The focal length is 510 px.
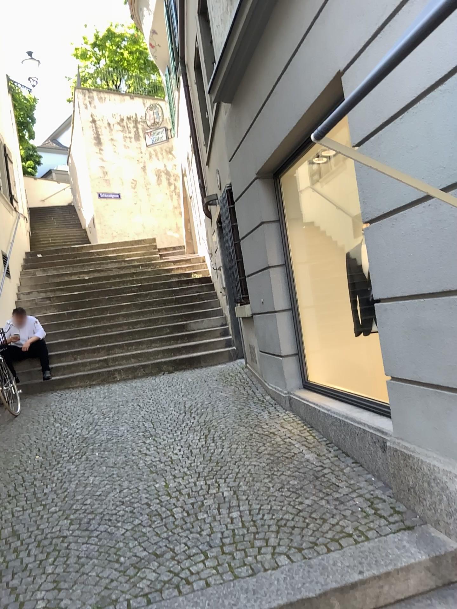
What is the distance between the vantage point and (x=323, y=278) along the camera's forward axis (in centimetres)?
460

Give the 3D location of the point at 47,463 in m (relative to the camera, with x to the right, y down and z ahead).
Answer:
(-1.42, 1.26, 3.96)

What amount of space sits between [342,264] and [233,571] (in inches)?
120

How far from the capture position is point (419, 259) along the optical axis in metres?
2.21

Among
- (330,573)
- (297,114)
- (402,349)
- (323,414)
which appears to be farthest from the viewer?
(323,414)

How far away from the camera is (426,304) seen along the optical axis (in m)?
2.21

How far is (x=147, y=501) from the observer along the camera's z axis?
303 cm

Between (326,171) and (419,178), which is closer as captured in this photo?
(419,178)

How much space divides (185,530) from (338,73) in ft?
8.32

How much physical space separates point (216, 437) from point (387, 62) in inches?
135

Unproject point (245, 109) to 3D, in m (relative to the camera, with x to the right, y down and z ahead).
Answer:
(0.14, -1.72, 4.52)

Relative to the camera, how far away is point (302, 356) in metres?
4.50

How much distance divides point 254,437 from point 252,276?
5.08 feet

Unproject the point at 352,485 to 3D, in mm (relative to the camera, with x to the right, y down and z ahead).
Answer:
(694, 1031, 2873)

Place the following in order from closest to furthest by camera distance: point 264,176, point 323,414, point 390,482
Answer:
point 390,482
point 323,414
point 264,176

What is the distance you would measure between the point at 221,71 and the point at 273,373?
279cm

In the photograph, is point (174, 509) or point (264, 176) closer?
point (174, 509)

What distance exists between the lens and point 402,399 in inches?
98.5

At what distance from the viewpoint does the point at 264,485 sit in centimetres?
303

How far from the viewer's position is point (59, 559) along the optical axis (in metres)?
2.52

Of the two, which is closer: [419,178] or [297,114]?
[419,178]

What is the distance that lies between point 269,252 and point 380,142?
7.21ft

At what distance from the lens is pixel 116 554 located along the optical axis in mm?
2484
